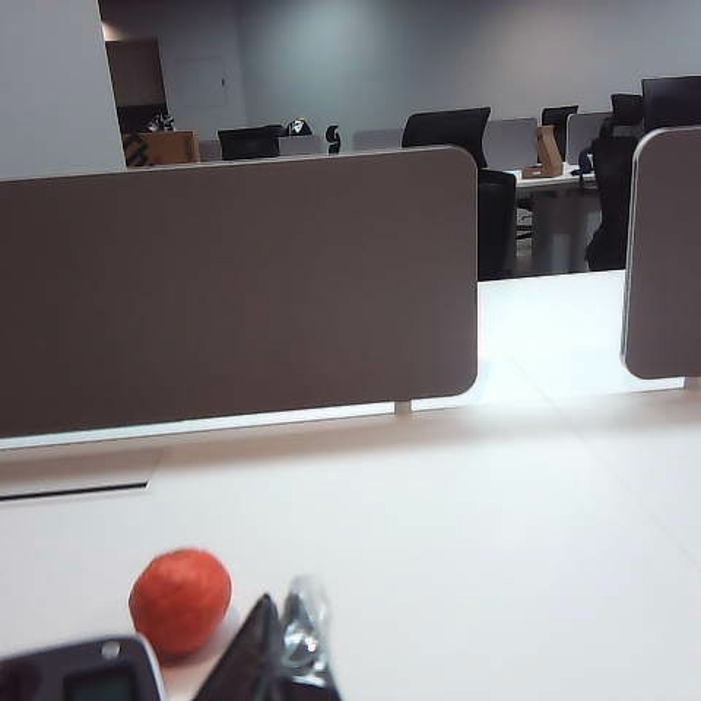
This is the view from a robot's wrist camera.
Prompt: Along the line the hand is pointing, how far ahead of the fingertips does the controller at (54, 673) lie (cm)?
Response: ~19.6 cm

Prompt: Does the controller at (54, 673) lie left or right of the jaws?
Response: left

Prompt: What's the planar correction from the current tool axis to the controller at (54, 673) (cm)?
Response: left: 18.7 cm, down: 32.9 cm

